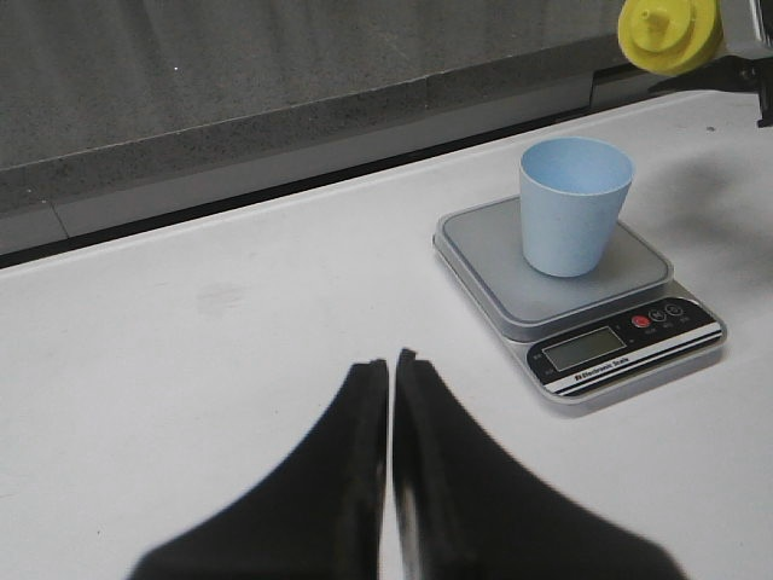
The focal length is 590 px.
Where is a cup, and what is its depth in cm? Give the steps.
Position in the image: (575, 178)
Edge pixels: (577, 137), (577, 274)
Span in pixels = 274 - 137 = 137 px
Real span: about 10.0 cm
Distance from the camera = focal length * real span / span in pixels = 590 * 10.0 / 137 = 43.1 cm
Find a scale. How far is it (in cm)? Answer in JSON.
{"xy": [602, 331], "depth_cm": 42.4}
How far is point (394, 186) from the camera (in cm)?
62.3
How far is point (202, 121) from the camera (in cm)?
55.0
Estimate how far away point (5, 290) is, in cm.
53.4
